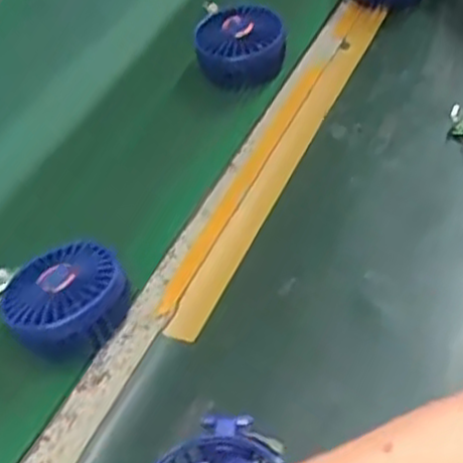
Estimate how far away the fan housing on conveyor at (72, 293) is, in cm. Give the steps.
Opposite edges: (10, 331), (125, 273)
Physical size ≈ 9.3 cm
Size in the image = √((125 − 10)² + (331 − 273)²) = 129 px
Focal length ≈ 770 px
Depth = focal length × physical size ÷ size in the image = 770 × 9.3 ÷ 129 = 55.5 cm
